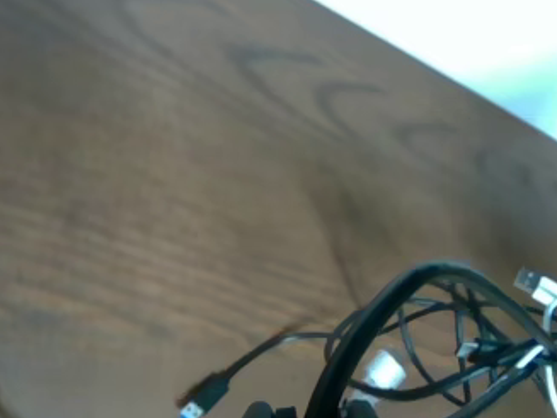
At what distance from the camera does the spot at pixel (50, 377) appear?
Its depth is about 35.4 centimetres.
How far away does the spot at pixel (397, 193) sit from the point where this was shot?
57.0 centimetres or so.
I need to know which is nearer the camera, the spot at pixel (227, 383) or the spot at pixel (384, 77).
It's the spot at pixel (227, 383).
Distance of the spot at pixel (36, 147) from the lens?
38.5 centimetres.
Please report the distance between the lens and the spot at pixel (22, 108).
It's about 38.6 centimetres away.
